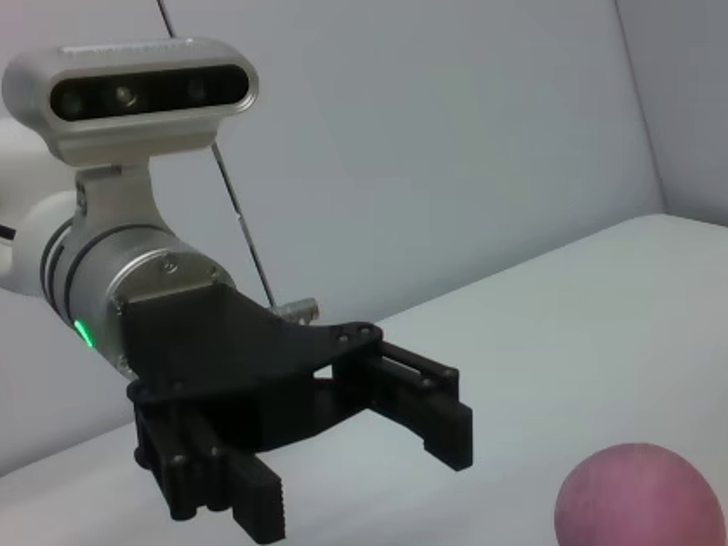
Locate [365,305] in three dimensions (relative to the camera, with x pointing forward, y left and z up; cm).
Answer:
(89.1, -0.1, -2.7)

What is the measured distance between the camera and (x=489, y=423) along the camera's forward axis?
62.1cm

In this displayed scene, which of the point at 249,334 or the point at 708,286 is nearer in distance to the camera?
the point at 249,334

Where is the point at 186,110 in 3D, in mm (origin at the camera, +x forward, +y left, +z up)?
(400, 66, 61)

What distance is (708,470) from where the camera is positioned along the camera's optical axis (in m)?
0.50

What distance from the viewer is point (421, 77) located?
86.1 cm

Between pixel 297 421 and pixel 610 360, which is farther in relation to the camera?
pixel 610 360

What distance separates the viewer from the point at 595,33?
0.89 m

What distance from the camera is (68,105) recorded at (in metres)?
0.39

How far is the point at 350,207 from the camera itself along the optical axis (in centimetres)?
86.9

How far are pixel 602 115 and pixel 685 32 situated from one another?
4.87 inches

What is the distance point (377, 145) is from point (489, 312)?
0.557ft

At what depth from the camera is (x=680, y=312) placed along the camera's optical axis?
689 millimetres

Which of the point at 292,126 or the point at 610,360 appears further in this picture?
the point at 292,126

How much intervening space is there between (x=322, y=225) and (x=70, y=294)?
44.3 cm

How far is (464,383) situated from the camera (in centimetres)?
68.7

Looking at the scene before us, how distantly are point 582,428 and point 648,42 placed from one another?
416 millimetres

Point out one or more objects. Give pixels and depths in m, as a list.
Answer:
- peach (641, 527): 0.397 m
